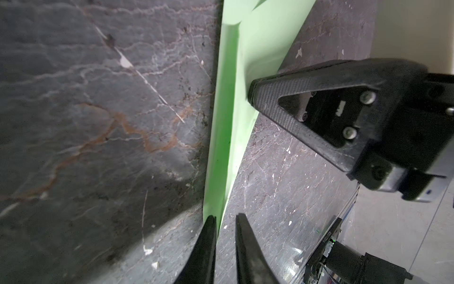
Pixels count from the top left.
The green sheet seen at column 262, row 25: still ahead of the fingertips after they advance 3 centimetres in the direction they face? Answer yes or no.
Yes.
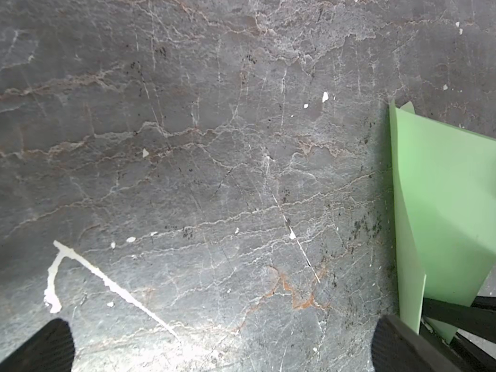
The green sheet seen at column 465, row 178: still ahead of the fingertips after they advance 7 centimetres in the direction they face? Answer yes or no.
Yes.
